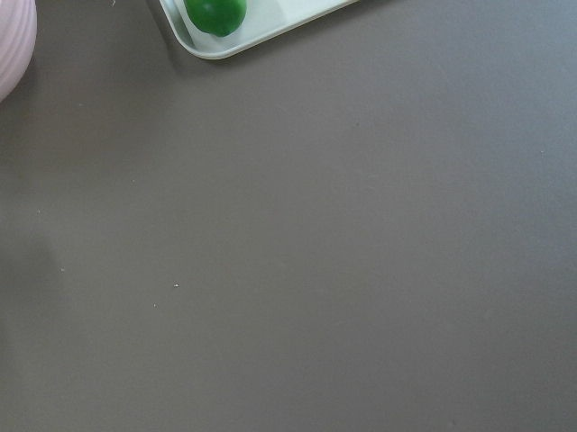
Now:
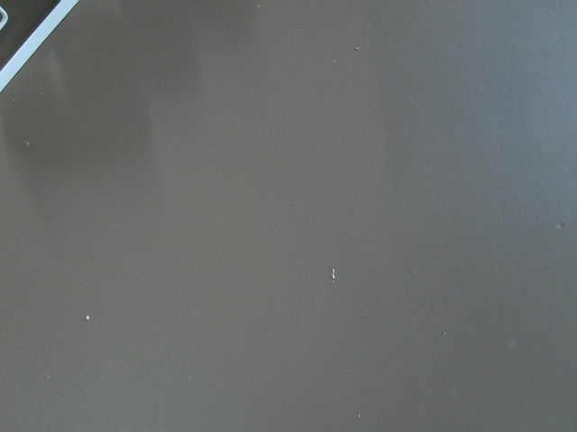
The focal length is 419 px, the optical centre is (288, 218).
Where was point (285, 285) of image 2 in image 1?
out of view
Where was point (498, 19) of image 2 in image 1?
[319, 213]
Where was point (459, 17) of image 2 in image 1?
[277, 223]
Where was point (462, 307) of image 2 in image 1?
out of view
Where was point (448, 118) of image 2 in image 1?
[293, 334]
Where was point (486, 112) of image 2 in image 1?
[332, 316]
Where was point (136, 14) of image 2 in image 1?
out of view
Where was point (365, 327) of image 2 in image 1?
out of view
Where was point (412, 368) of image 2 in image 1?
out of view
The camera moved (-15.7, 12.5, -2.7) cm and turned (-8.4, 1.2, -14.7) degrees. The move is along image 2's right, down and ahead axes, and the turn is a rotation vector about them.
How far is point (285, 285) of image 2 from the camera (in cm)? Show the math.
In image 1: out of view, so can't triangulate
Depth: about 35.4 cm
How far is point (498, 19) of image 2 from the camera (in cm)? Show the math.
In image 1: (319, 213)
Lens distortion: small
With the camera's turn undone = (319, 213) rotated by (8.4, -1.2, 14.7) degrees = (319, 159)
Parallax in x = 319 - 498 = -179 px
Pixels from centre = 319 - 288 = 31 px
Depth = (focal length * move right - pixels from centre * move ahead) / parallax = (419 * (-15.7) - 31 * (-2.7)) / (-179) = (-6578.3 - (-83.7)) / (-179) = -6494.6 / (-179) = 36.3 cm
